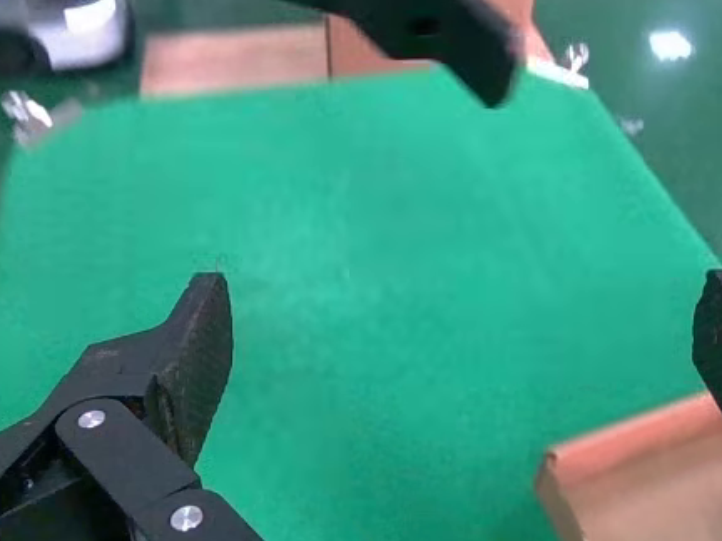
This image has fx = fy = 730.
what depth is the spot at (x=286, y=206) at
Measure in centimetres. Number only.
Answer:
63.1
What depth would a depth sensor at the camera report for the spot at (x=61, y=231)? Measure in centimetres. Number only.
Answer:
61.8
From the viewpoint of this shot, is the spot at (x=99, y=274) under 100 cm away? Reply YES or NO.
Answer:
YES
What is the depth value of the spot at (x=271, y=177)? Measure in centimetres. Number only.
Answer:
65.7
